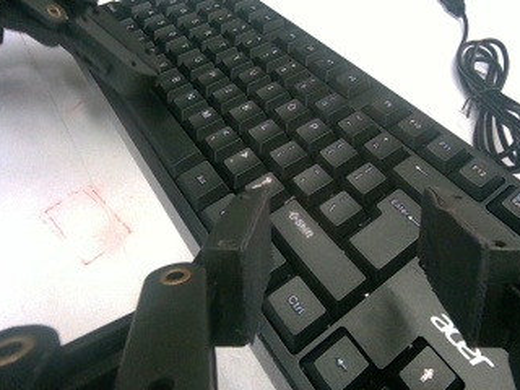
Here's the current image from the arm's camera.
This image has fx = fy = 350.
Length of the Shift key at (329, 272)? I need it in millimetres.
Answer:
48 mm
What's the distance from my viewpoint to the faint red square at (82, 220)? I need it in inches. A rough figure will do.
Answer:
7 in
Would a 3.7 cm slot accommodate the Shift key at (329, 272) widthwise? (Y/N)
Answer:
Y
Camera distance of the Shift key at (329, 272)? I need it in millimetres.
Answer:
131 mm
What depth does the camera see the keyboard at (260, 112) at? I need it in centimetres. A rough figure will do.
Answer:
18 cm
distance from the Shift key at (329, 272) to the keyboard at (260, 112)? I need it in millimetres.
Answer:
93 mm
